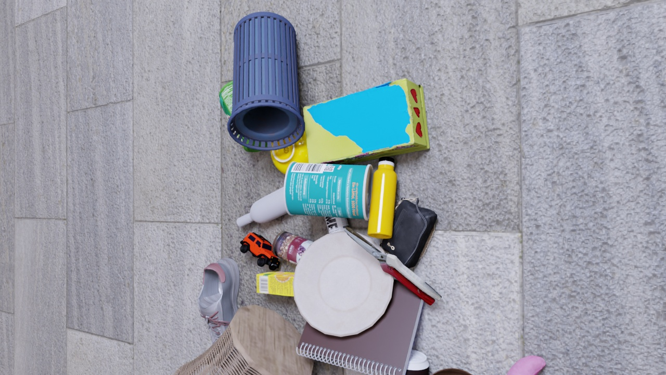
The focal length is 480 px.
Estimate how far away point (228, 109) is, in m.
0.985
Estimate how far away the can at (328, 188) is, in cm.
86.5
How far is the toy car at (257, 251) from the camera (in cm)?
102.1
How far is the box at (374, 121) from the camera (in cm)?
87.9
